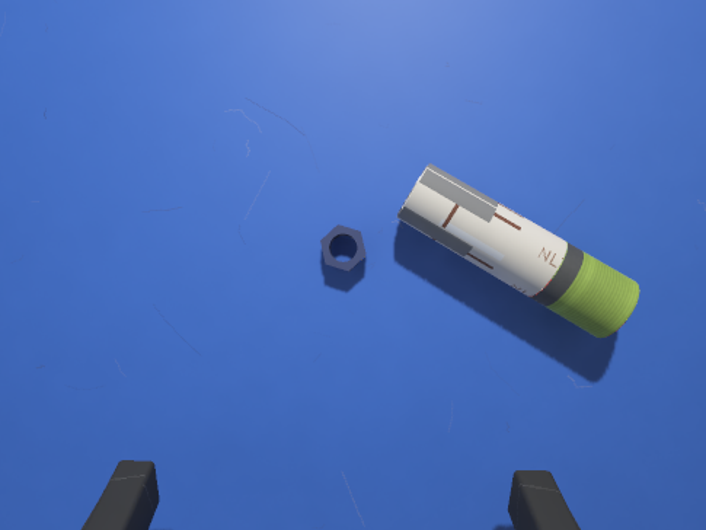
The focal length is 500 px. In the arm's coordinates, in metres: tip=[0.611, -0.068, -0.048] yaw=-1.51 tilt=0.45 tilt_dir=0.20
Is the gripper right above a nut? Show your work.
Nut: pixel (332, 238)
Spot straight below the gripper: (337, 455)
Gap right in the image: about -0.001 m
Gap up in the image: about 0.049 m
Image right, in the arm's axes = (cos(yaw), sin(yaw)) = (cos(-1.51), sin(-1.51)) = (0.061, -0.998)
Image up, in the arm's axes = (-sin(yaw), cos(yaw)) = (0.998, 0.061)
Move = gap right * image right + gap up * image up = -0.001 * (0.061, -0.998) + 0.049 * (0.998, 0.061) = (0.049, 0.004) m
Target = tip + move = (0.611, -0.068) + (0.049, 0.004) = (0.660, -0.064) m
Distance to move = sqrt(0.049^2 + 0.004^2) = 0.049 m
Lined up (within 0.02 m)? 0.049 >= 0.02, so no
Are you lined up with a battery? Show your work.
Battery: pixel (520, 252)
Spot straight below the gripper: (337, 455)
Gap right in the image: about 0.038 m
Gap up in the image: about 0.046 m
Image right, in the arm's axes = (cos(yaw), sin(yaw)) = (cos(-1.51), sin(-1.51)) = (0.061, -0.998)
Image up, in the arm's axes = (-sin(yaw), cos(yaw)) = (0.998, 0.061)
Move = gap right * image right + gap up * image up = 0.038 * (0.061, -0.998) + 0.046 * (0.998, 0.061) = (0.048, -0.035) m
Target = tip + move = (0.611, -0.068) + (0.048, -0.035) = (0.659, -0.103) m
Distance to move = sqrt(0.048^2 + (-0.035)^2) = 0.059 m
Lined up (within 0.02 m)? 0.059 >= 0.02, so no
